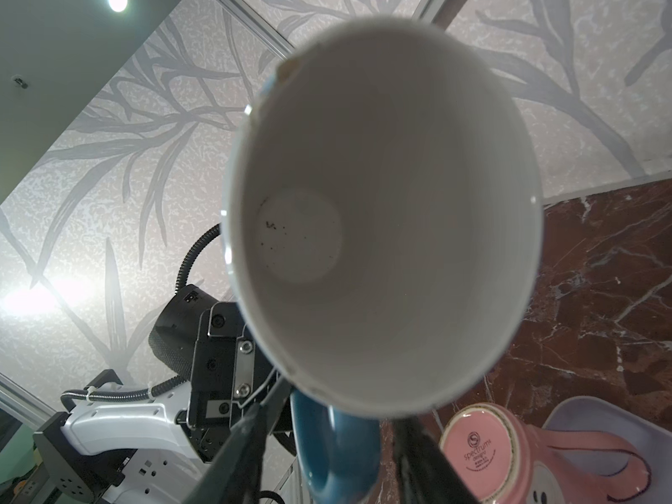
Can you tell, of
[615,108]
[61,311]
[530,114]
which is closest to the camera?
[615,108]

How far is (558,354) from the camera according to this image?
1.200ft

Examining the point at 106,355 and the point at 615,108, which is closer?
the point at 615,108

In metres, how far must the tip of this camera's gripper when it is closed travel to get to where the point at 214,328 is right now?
0.10

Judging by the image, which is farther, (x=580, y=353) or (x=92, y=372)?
(x=92, y=372)

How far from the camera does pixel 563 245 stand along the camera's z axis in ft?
1.54

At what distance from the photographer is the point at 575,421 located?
11.91 inches

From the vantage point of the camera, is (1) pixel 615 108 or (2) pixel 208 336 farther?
(1) pixel 615 108

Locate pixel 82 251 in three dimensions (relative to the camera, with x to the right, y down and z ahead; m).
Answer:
(-0.618, -0.001, 0.666)

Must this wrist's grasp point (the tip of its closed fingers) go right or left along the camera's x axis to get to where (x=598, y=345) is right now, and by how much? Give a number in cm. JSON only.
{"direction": "right", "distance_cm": 30.3}

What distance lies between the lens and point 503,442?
227 mm

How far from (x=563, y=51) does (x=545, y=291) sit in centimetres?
31.0

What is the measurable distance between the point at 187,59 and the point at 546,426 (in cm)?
96.9

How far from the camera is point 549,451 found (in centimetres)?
22.4

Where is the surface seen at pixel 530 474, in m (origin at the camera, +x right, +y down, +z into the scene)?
(0.138, 0.148, 0.206)

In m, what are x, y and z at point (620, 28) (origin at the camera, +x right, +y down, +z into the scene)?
(0.326, -0.240, 0.342)

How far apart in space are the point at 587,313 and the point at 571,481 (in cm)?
21.9

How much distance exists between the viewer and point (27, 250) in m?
0.64

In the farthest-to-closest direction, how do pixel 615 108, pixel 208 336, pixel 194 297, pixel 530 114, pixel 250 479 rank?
pixel 530 114, pixel 615 108, pixel 194 297, pixel 208 336, pixel 250 479

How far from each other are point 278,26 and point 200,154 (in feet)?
1.18

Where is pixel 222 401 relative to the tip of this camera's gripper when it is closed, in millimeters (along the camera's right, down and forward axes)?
(-61, 30, 67)

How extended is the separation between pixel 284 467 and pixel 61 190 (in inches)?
34.06

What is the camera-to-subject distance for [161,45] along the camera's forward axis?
0.70 m

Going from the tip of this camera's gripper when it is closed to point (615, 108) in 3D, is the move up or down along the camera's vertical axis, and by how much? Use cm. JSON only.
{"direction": "up", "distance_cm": 23.6}

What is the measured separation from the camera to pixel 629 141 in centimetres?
42.8

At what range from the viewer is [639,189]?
0.42 meters

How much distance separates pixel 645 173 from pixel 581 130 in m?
0.10
